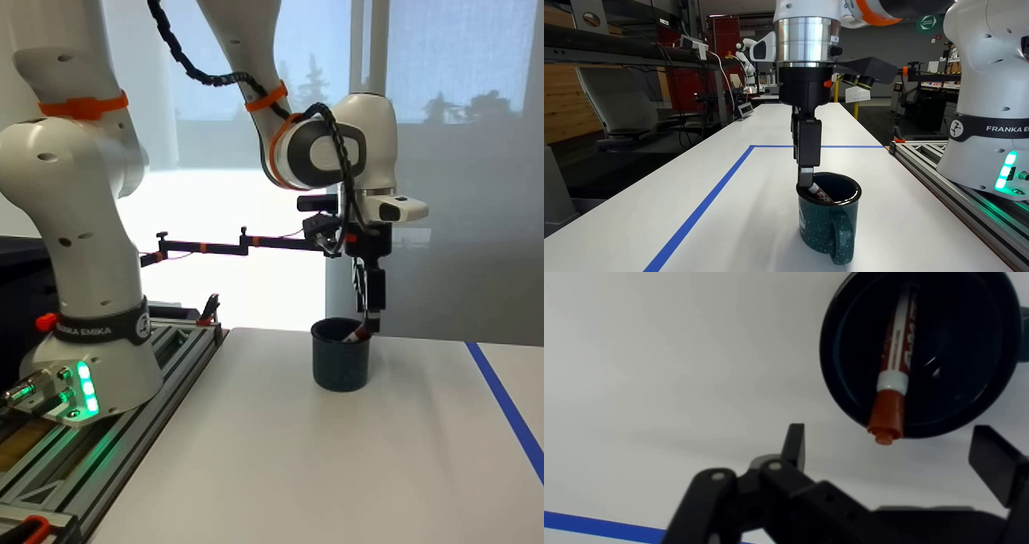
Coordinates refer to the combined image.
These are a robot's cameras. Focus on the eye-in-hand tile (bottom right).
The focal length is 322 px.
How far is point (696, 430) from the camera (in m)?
0.295
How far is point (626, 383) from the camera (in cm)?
28.0
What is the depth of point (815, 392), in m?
0.275
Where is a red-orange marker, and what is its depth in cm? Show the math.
Location: (894, 369)
Opposite edges: (880, 365), (911, 368)
Apparent size = √((911 - 880)² + (368 - 365)²) = 31 px
Real size ≈ 1.7 cm
Depth = focal length · real size / apparent size = 322 · 1.7 / 31 = 17.7 cm
